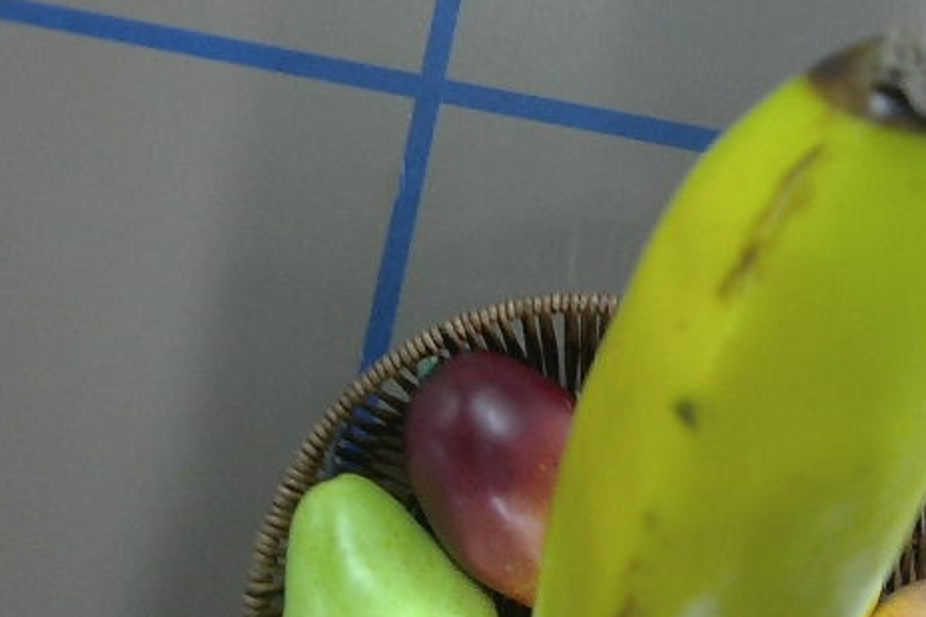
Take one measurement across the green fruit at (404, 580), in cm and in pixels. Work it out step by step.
Physical size ≈ 5.9 cm
Endpoints: (286, 580), (469, 580)
Size in the image = 469 − 286 = 183 px
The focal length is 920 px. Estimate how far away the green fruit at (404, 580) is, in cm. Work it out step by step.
Distance from the camera = focal length × physical size ÷ size in the image = 920 × 5.9 ÷ 183 = 29.7 cm
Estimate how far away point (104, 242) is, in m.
0.371
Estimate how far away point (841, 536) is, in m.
0.134
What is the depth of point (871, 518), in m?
0.139
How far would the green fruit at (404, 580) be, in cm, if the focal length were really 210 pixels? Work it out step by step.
Distance from the camera = focal length × physical size ÷ size in the image = 210 × 5.9 ÷ 183 = 6.8 cm
